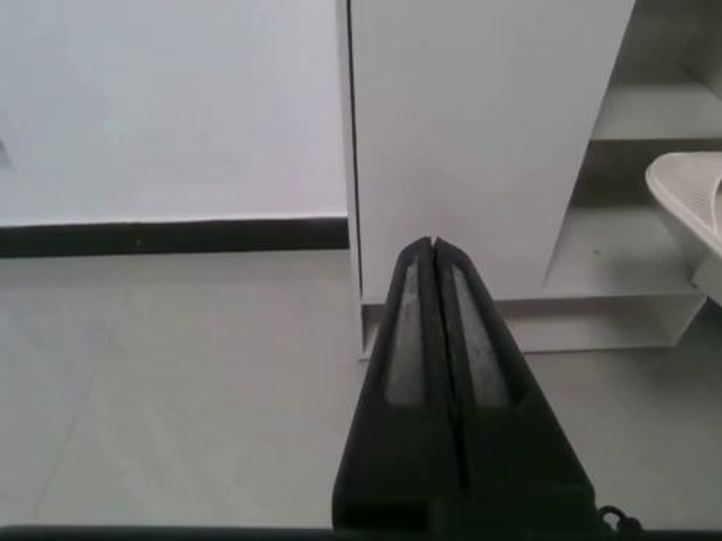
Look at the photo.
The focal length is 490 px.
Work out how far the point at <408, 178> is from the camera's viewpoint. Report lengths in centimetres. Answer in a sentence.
From the viewpoint of this photo, the point at <408, 178> is 48.2cm away.
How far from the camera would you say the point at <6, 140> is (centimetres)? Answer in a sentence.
The distance from the camera to the point at <6, 140> is 72.2cm.
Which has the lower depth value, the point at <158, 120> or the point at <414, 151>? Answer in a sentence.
Comparing the point at <158, 120> with the point at <414, 151>, the nearer to the camera is the point at <414, 151>.
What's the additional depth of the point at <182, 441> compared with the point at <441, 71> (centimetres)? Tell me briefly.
Depth-wise, the point at <182, 441> exceeds the point at <441, 71> by 22.4cm.
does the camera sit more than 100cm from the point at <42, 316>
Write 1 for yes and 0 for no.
0
